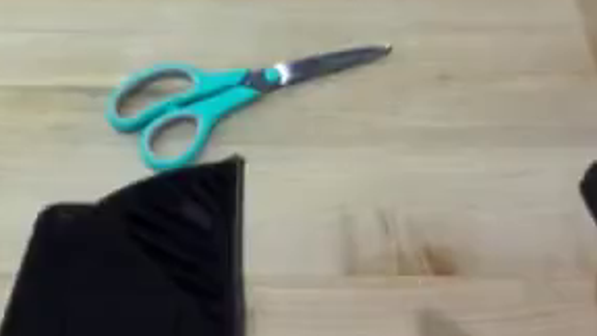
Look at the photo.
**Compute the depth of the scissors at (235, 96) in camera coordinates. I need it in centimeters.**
53.1

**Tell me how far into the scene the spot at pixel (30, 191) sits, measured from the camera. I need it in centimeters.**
50.9

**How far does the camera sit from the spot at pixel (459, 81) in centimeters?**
55.4

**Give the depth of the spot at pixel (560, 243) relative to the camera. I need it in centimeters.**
51.4

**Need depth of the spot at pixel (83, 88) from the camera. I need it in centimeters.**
54.0

